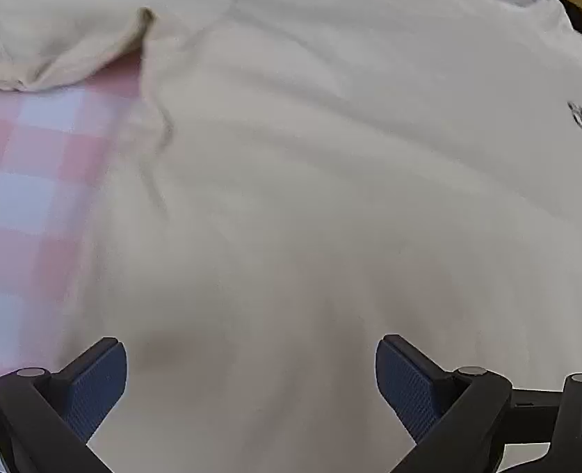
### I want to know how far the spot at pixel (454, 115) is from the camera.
12.1 in.

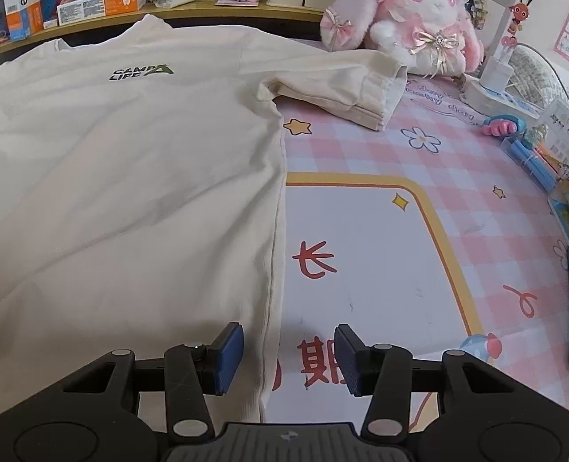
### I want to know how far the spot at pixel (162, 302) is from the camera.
6.6 in.

